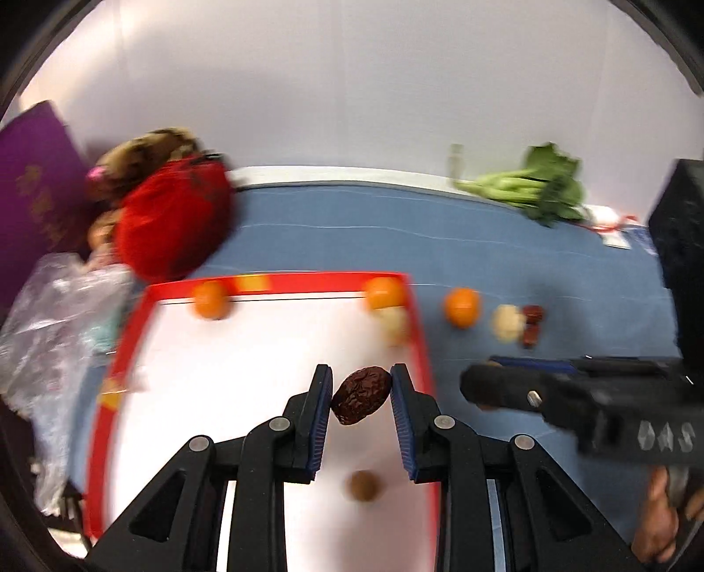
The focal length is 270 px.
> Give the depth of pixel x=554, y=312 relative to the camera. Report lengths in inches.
around 9.0 inches
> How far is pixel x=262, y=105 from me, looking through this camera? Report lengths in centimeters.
around 29.8 centimeters
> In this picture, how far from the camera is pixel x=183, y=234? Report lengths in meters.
around 0.233 meters
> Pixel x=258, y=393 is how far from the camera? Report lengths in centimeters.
around 18.4 centimeters
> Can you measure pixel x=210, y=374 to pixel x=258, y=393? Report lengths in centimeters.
around 4.9 centimeters
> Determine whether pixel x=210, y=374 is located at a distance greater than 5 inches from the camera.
yes
